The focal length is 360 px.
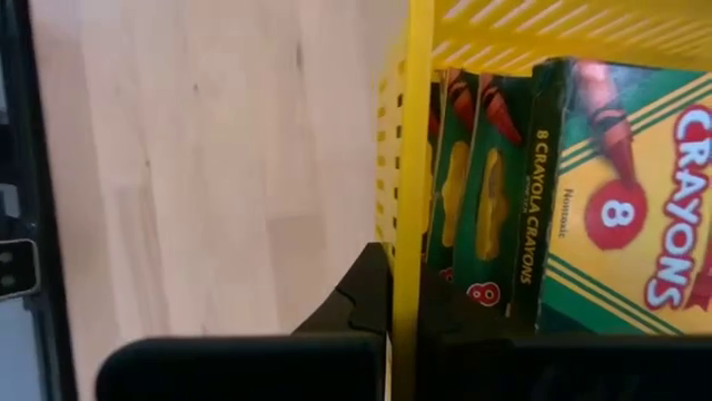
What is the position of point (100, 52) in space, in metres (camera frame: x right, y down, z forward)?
(-0.216, -0.124, 0.305)

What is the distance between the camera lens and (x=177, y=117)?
29.7 cm

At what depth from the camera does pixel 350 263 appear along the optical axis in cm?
28.1

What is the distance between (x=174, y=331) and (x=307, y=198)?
0.158 metres

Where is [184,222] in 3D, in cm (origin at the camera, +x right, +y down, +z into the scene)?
(-14.0, 1.9, 29.6)

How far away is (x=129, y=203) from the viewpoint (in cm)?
30.2

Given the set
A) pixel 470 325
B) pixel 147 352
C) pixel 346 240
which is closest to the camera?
pixel 147 352

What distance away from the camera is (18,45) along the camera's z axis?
0.309 metres

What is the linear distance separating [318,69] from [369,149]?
0.075 m

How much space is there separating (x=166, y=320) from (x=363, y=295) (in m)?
0.288

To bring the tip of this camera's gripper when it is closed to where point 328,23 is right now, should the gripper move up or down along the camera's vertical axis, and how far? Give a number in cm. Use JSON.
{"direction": "up", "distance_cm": 15.5}

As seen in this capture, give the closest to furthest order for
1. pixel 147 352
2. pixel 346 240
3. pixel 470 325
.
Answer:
pixel 147 352 → pixel 470 325 → pixel 346 240

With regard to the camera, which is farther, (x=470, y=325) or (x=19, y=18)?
(x=19, y=18)

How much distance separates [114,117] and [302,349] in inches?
13.53

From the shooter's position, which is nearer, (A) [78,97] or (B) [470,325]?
(B) [470,325]

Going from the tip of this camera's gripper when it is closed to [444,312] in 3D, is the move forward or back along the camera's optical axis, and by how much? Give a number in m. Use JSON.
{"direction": "back", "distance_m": 0.043}

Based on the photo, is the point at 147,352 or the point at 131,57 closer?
the point at 147,352

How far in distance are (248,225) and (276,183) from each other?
0.134ft

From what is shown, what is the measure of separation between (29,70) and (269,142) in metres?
0.227

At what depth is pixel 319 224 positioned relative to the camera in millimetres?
284

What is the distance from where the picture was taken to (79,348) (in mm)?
308

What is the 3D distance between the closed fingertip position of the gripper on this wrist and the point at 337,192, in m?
0.176

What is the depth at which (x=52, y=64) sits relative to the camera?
31.0 cm

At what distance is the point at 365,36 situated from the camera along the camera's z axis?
10.96 inches

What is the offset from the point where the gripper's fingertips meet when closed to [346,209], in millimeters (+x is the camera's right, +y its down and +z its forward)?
(-17, -10, 172)

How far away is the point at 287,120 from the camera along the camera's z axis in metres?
0.286

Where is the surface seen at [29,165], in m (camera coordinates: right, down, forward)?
(-0.279, -0.029, 0.308)
